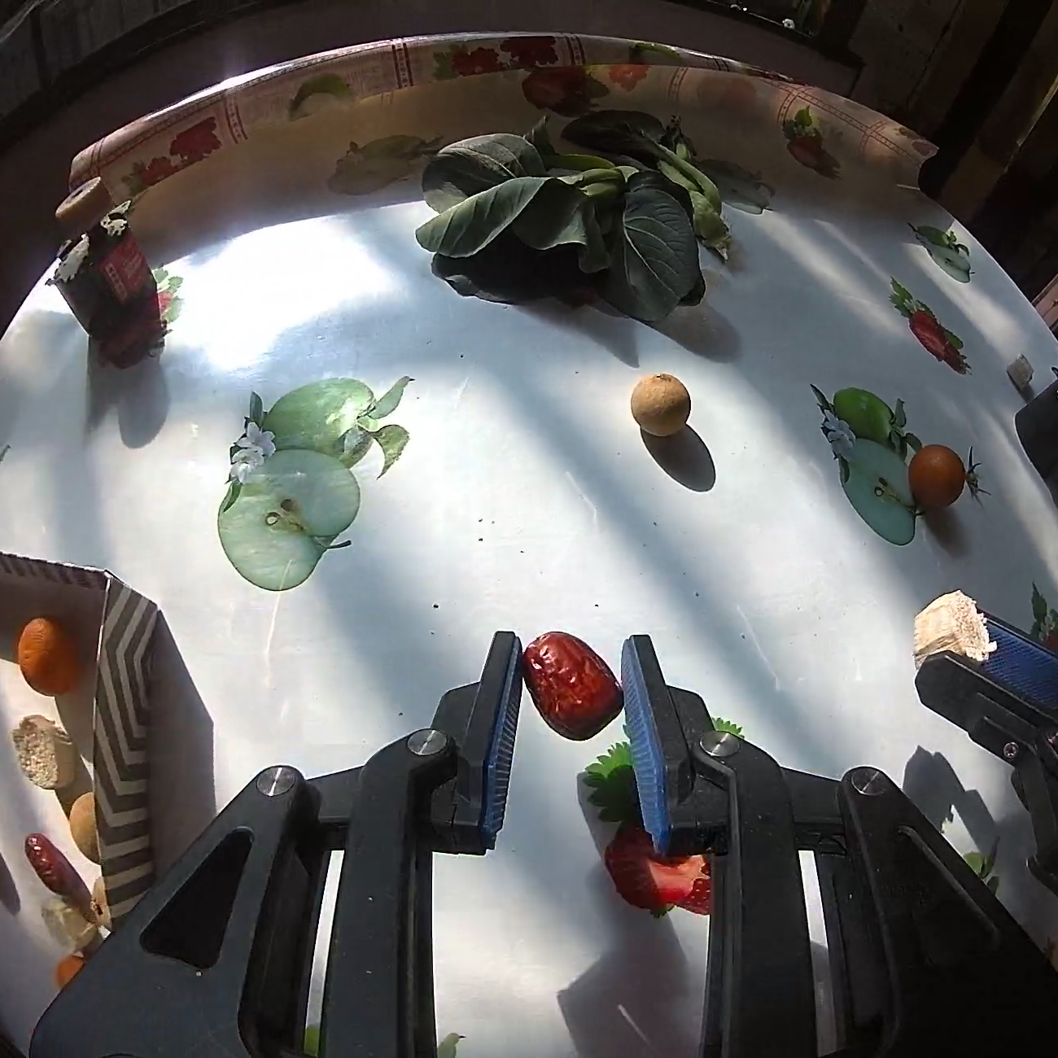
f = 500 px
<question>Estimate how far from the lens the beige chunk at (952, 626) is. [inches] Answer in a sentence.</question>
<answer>The z-distance from the camera to the beige chunk at (952, 626) is 4.5 in.</answer>
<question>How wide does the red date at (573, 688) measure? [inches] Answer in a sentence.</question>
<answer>The physical width of the red date at (573, 688) comes out to 1.1 in.</answer>
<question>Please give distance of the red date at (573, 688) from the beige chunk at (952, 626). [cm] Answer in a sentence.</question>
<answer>The direct distance between the red date at (573, 688) and the beige chunk at (952, 626) works out to 11.2 cm.</answer>
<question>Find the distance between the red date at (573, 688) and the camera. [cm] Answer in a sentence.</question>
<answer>The camera sees the red date at (573, 688) at a depth of 11.1 cm.</answer>
